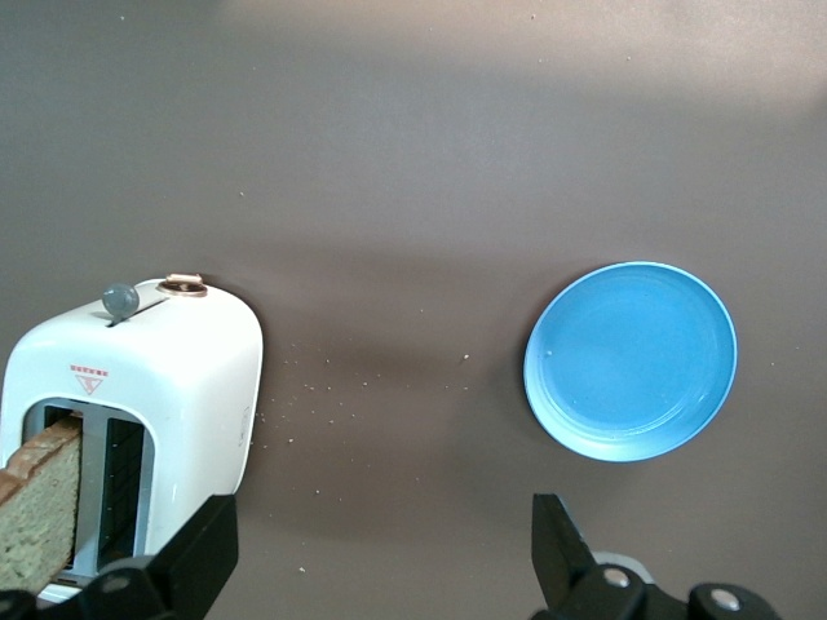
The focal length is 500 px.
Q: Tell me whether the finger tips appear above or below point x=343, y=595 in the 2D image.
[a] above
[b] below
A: a
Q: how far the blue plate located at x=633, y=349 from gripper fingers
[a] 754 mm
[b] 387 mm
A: b
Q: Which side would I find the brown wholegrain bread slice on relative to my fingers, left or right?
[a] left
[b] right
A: a
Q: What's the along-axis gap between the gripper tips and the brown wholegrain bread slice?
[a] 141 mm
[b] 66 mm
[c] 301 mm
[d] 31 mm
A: a
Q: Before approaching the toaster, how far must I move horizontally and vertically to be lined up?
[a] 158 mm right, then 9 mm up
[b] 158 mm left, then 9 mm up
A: b
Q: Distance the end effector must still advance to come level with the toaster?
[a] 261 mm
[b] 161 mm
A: b
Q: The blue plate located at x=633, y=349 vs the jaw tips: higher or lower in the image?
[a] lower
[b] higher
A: b
